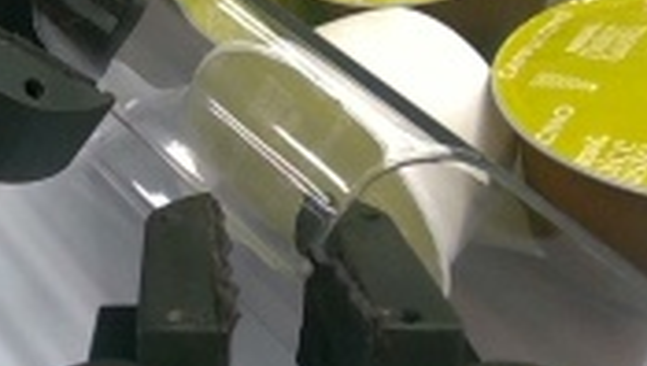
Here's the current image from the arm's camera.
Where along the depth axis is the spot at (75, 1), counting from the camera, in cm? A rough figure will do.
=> 11
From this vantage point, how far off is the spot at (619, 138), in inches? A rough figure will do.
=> 4
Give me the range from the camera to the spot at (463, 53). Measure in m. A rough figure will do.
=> 0.11
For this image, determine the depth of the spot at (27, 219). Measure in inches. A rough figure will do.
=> 8
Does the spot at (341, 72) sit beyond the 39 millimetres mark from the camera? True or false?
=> true
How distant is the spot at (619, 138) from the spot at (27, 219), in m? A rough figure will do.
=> 0.15
